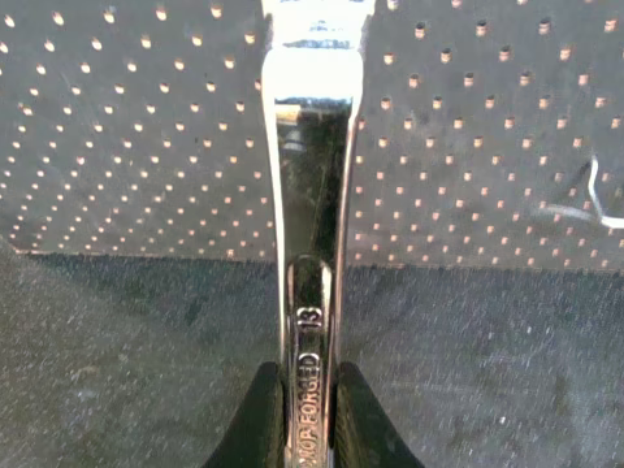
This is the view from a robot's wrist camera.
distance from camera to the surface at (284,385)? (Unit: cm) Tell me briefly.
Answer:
The distance between the lens and the surface at (284,385) is 8.7cm.
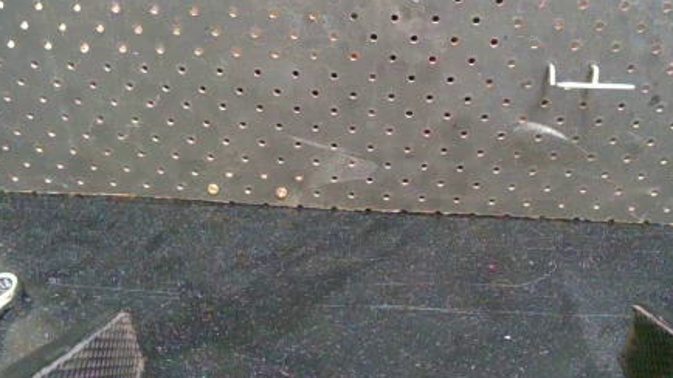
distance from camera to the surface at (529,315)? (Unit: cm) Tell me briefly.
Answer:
The distance between the lens and the surface at (529,315) is 29.6cm.
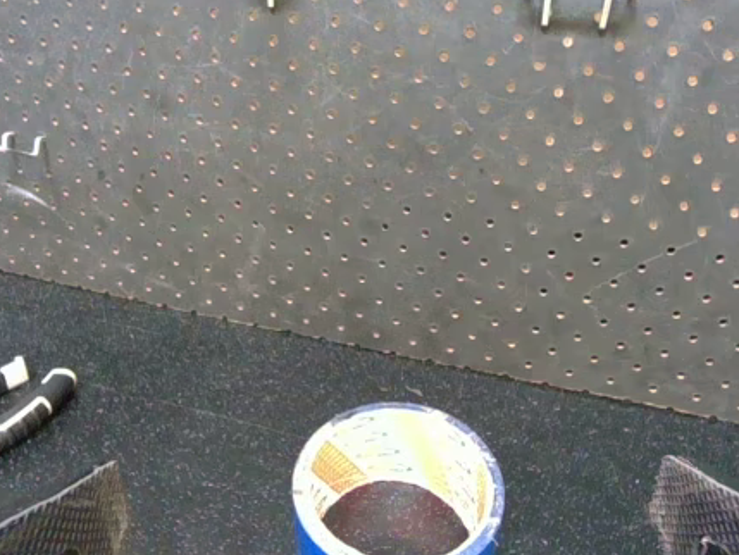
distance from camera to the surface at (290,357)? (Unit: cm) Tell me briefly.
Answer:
The distance between the lens and the surface at (290,357) is 38.6cm.
